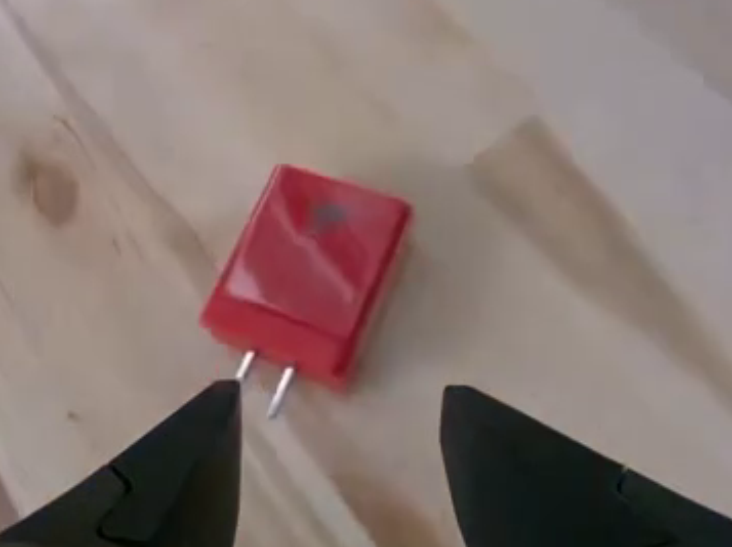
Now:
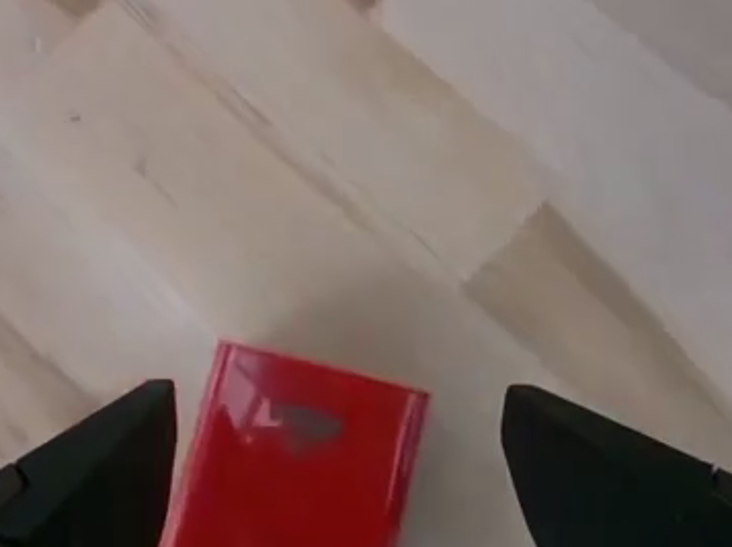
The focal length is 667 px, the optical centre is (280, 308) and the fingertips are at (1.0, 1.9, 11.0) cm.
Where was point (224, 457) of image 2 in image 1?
[266, 232]
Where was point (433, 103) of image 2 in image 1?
[458, 48]
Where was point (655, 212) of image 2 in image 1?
[618, 129]
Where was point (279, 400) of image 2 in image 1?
[309, 200]
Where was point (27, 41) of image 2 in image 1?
out of view
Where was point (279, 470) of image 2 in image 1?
[301, 242]
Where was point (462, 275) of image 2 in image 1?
[466, 158]
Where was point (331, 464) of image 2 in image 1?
[337, 241]
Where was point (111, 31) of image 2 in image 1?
out of view
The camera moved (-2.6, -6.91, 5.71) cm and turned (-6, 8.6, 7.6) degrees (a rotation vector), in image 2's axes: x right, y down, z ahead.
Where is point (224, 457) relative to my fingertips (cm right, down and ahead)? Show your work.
In image 1: (266, 232)
Lens distortion: small
With the camera's turn undone = (266, 232) rotated by (6, -8.6, -7.6) degrees = (149, 168)
Parallax in y = 168 - 457 = -289 px
Pixels from centre = 168 - 308 = -140 px
Depth = (focal length · move down - pixels from centre · move ahead) / parallax = (667 · (-6.91) - (-140) · 5.71) / (-289) = (-4608.97 - (-799.4)) / (-289) = -3809.57 / (-289) = 13.2 cm
Right of the camera = (x - centre x) · depth / focal length = (224 - 280) · 13.2 / 667 = -1.1 cm
Down from the camera = (y - centre y) · depth / focal length = (457 - 308) · 13.2 / 667 = 2.9 cm
From the fingertips = (right, down, depth) - fingertips = (-1.1, 2.9, 13.2) - (1.0, 1.9, 11.0) = (-2.1, 1.0, 2.2) cm
Between the fingers? no
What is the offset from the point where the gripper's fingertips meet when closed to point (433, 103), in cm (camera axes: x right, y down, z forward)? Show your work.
In image 1: (458, 48)
Lens distortion: small
With the camera's turn undone = (458, 48) rotated by (6, -8.6, -7.6) degrees = (319, -44)
Parallax in y = -44 - 103 = -147 px
Pixels from centre = -44 - 308 = -352 px
Depth = (focal length · move down - pixels from centre · move ahead) / parallax = (667 · (-6.91) - (-352) · 5.71) / (-147) = (-4608.97 - (-2009.92)) / (-147) = -2599.05 / (-147) = 17.7 cm
Right of the camera = (x - centre x) · depth / focal length = (433 - 280) · 17.7 / 667 = 4.1 cm
Down from the camera = (y - centre y) · depth / focal length = (103 - 308) · 17.7 / 667 = -5.4 cm
From the fingertips = (right, down, depth) - fingertips = (4.1, -5.4, 17.7) - (1.0, 1.9, 11.0) = (3.1, -7.3, 6.7) cm
Between the fingers? no
